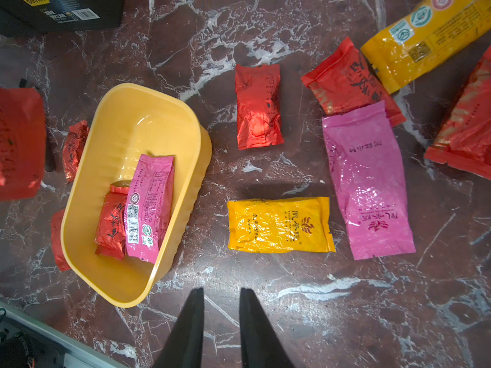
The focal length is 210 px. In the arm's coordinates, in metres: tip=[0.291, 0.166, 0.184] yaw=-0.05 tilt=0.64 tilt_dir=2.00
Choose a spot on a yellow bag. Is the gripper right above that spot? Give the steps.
Yellow bag: pixel (281, 225)
Spot straight below the gripper: (263, 243)
Offset right in the image: about 0.020 m
Offset up in the image: about 0.018 m
Image right, in the arm's axes = (cos(yaw), sin(yaw)) = (cos(-0.05), sin(-0.05)) = (0.999, -0.050)
Image up, in the arm's axes = (-sin(yaw), cos(yaw)) = (0.050, 0.999)
Move = offset right * image right + offset up * image up = 0.020 * (0.999, -0.050) + 0.018 * (0.050, 0.999) = (0.021, 0.017) m
Target = tip + move = (0.291, 0.166) + (0.021, 0.017) = (0.312, 0.183) m
Length of the move = sqrt(0.021^2 + 0.017^2) = 0.027 m
Lined up (within 0.02 m)? 0.027 >= 0.02, so no
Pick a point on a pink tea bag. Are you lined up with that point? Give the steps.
Pink tea bag: pixel (365, 162)
Spot straight below the gripper: (263, 243)
Offset right in the image: about 0.097 m
Offset up in the image: about 0.076 m
Image right, in the arm's axes = (cos(yaw), sin(yaw)) = (cos(-0.05), sin(-0.05)) = (0.999, -0.050)
Image up, in the arm's axes = (-sin(yaw), cos(yaw)) = (0.050, 0.999)
Move = offset right * image right + offset up * image up = 0.097 * (0.999, -0.050) + 0.076 * (0.050, 0.999) = (0.101, 0.071) m
Target = tip + move = (0.291, 0.166) + (0.101, 0.071) = (0.392, 0.237) m
Length of the move = sqrt(0.101^2 + 0.071^2) = 0.123 m
Lined up (within 0.02 m)? 0.123 >= 0.02, so no
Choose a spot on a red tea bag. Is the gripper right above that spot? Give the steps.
Red tea bag: pixel (345, 87)
Spot straight below the gripper: (263, 243)
Offset right in the image: about 0.085 m
Offset up in the image: about 0.148 m
Image right, in the arm's axes = (cos(yaw), sin(yaw)) = (cos(-0.05), sin(-0.05)) = (0.999, -0.050)
Image up, in the arm's axes = (-sin(yaw), cos(yaw)) = (0.050, 0.999)
Move = offset right * image right + offset up * image up = 0.085 * (0.999, -0.050) + 0.148 * (0.050, 0.999) = (0.092, 0.144) m
Target = tip + move = (0.291, 0.166) + (0.092, 0.144) = (0.383, 0.310) m
Length of the move = sqrt(0.092^2 + 0.144^2) = 0.171 m
Lined up (within 0.02 m)? 0.171 >= 0.02, so no
